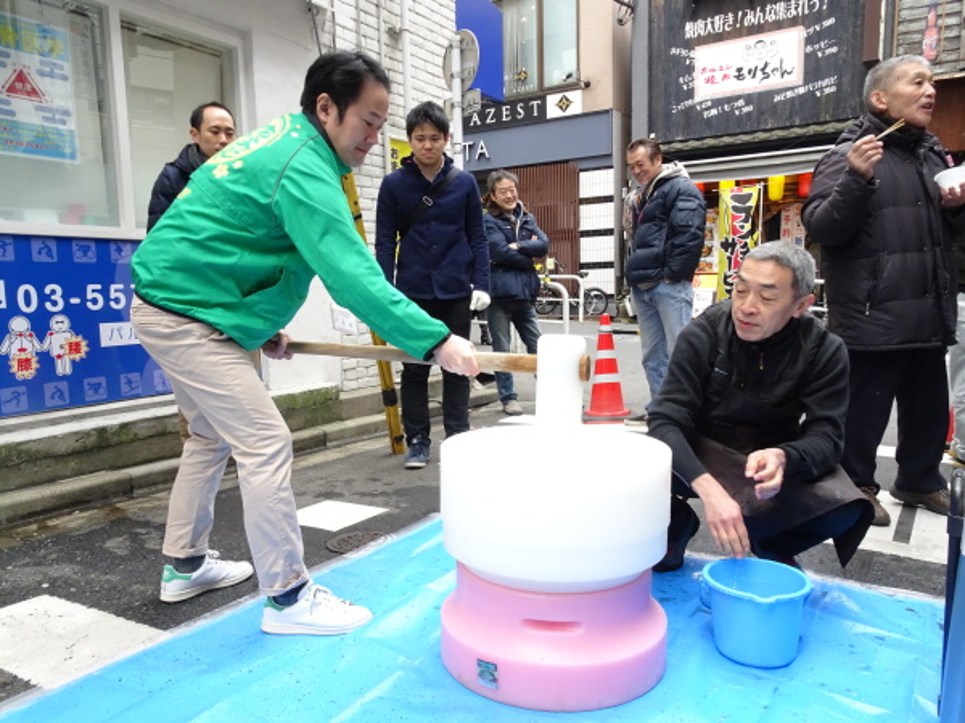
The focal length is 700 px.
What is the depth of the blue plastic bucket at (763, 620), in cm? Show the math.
Opposite edges: (755, 557), (755, 668)
Real size ≈ 28.9 cm
Size in the image = 668 − 557 = 111 px
Distance from the camera = focal length × real size / size in the image = 700 × 28.9 / 111 = 182.3 cm
